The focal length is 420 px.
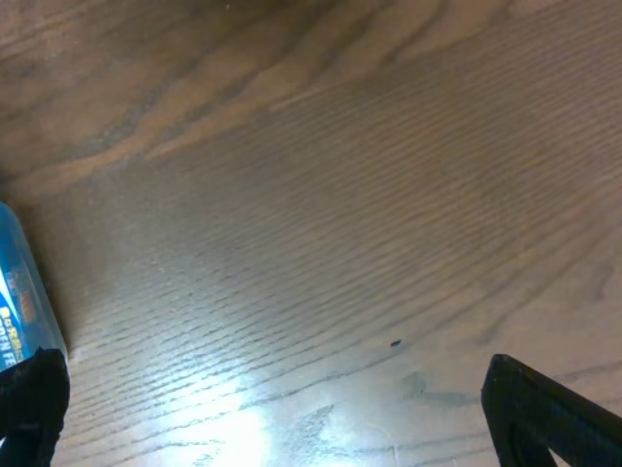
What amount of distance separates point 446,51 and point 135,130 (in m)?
0.181

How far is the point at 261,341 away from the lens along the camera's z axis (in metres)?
0.254

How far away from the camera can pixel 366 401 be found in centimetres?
26.8

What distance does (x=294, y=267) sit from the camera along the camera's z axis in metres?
0.251

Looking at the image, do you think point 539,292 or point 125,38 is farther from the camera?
point 539,292

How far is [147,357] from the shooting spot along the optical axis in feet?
0.810

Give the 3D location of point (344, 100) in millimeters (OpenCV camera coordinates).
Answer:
(18, -75, 241)

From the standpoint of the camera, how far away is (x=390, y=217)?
0.831 ft

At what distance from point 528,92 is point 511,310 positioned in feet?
0.428

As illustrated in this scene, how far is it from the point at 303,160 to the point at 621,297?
0.713ft

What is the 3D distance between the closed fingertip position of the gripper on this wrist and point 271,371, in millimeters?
172

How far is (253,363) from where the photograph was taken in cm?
25.6

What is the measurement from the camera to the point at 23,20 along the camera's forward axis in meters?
0.213

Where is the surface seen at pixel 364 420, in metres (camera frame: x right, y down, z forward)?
(0.033, 0.119, 0.270)

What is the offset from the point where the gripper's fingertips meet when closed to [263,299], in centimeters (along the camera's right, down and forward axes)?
(-2.0, 0.5, 15.6)

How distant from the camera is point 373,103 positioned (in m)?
0.243

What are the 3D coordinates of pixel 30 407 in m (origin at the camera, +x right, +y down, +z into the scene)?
(-0.054, 0.034, 0.077)

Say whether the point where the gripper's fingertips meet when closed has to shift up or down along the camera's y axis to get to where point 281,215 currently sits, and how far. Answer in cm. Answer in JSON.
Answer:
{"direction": "up", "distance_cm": 4.5}

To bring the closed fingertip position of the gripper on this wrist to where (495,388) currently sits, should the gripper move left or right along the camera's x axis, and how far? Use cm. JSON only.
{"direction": "right", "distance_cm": 4.9}

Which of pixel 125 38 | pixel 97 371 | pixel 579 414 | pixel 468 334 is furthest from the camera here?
pixel 468 334

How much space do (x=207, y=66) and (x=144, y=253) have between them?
112 millimetres

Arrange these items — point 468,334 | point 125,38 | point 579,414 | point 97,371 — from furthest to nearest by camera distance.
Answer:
point 468,334
point 97,371
point 125,38
point 579,414

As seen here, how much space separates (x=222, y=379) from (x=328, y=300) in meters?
0.081

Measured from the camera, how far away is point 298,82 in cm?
23.6

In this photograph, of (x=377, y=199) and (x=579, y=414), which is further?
(x=377, y=199)

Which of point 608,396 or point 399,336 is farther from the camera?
point 608,396

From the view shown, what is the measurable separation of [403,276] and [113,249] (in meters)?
0.173
